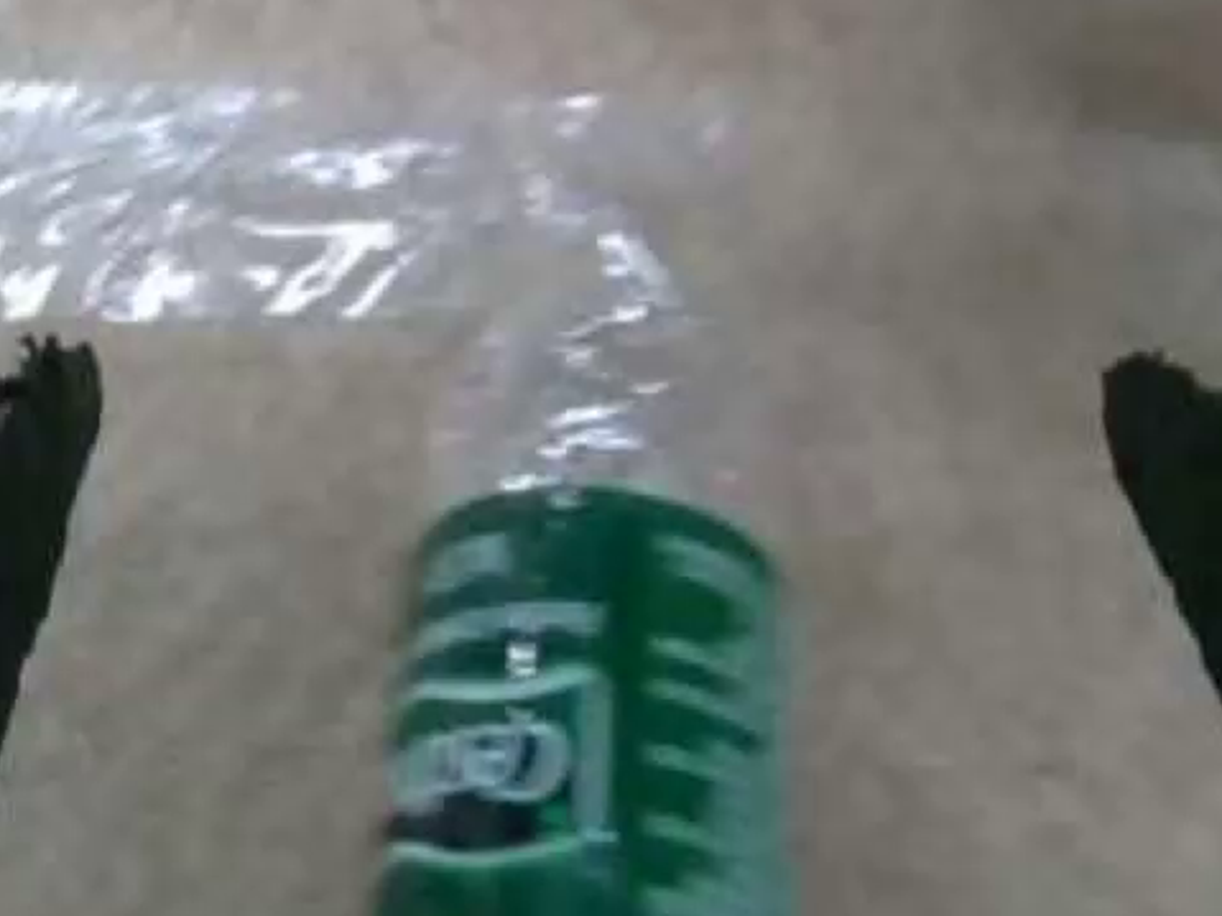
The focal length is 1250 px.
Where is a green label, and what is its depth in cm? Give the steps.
Pixel: (582, 751)
Edges: (388, 750), (779, 784)
Apparent size = √((779 − 388)² + (784 − 750)²) = 392 px
Physical size ≈ 5.4 cm
Depth = focal length × physical size ÷ apparent size = 1250 × 5.4 ÷ 392 = 17.2 cm
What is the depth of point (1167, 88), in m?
0.319
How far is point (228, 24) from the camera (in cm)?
28.9
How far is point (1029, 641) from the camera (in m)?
0.247
